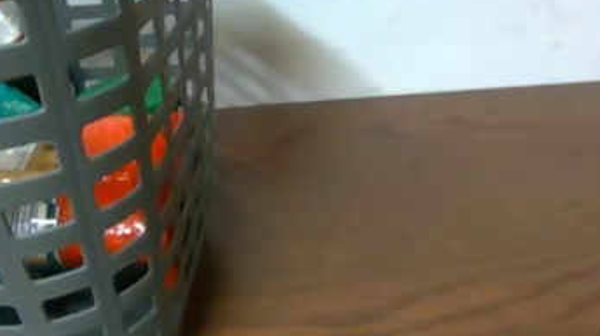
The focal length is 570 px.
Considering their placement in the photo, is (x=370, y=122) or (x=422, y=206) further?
(x=370, y=122)

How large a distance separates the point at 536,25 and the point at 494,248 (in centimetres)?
30.6

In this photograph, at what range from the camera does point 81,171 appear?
19.4cm

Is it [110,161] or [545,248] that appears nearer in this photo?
[110,161]

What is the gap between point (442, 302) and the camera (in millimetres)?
350

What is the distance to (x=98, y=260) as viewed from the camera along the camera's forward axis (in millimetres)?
219

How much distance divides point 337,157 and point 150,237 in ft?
0.960

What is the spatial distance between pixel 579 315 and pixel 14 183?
0.308 metres

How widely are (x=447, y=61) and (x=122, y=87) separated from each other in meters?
0.471

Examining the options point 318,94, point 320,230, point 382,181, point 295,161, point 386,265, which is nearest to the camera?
point 386,265

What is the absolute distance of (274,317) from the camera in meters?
0.346

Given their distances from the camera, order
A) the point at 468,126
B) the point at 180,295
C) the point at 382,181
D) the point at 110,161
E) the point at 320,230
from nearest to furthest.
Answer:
1. the point at 110,161
2. the point at 180,295
3. the point at 320,230
4. the point at 382,181
5. the point at 468,126

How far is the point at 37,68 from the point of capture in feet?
0.555

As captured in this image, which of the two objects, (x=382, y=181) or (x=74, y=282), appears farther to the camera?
(x=382, y=181)

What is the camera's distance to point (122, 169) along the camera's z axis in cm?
22.9

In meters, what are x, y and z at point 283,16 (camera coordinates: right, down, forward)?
(-0.017, -0.154, 0.575)

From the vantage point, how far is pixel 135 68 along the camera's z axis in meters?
0.206

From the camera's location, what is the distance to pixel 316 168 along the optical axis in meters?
0.503

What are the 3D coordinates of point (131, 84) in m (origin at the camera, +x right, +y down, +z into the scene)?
(-0.061, -0.030, 0.205)

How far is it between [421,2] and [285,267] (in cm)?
32.7

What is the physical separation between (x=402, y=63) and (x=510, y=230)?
257 mm

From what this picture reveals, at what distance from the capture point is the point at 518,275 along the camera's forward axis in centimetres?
36.5

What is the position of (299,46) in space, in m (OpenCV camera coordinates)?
(-0.001, -0.127, 0.594)
